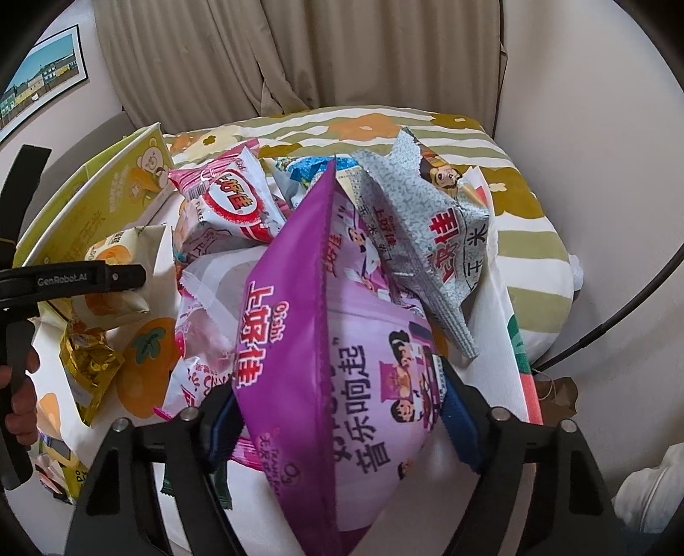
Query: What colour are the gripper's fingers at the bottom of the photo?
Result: Black
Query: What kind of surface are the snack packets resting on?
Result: They are on a white surface decorated with orange fruit prints.
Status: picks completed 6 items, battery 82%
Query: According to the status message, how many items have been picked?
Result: 6 items
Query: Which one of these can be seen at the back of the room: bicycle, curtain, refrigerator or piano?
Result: Curtain
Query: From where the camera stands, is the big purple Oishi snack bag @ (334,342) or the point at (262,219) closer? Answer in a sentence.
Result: The closer one is the big purple Oishi snack bag @ (334,342).
